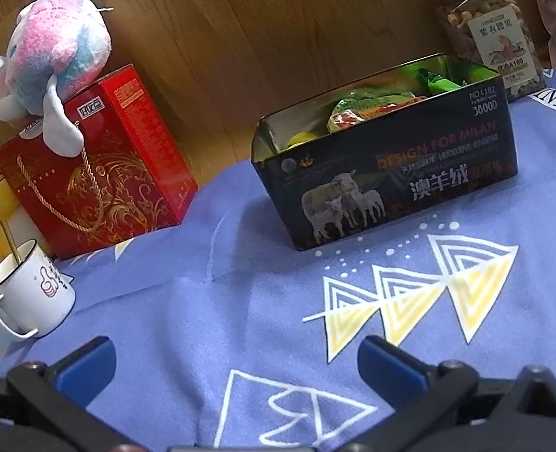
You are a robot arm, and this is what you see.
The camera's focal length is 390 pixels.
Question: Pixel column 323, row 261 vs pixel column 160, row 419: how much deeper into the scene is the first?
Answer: 61 millimeters.

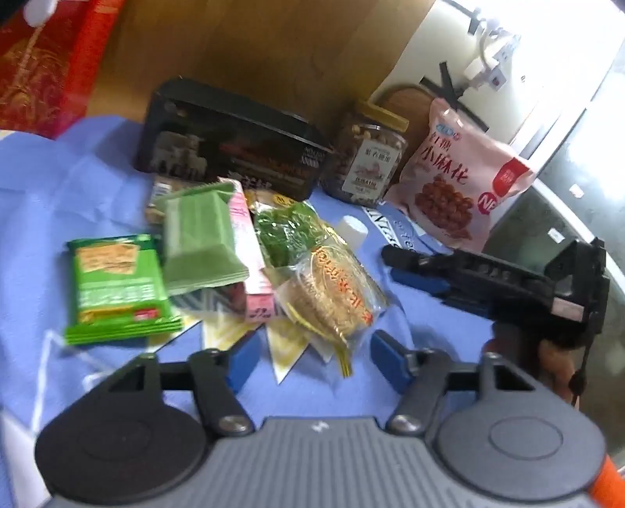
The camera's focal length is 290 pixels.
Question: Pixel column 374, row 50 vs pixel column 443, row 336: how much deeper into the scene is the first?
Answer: 68 millimeters.

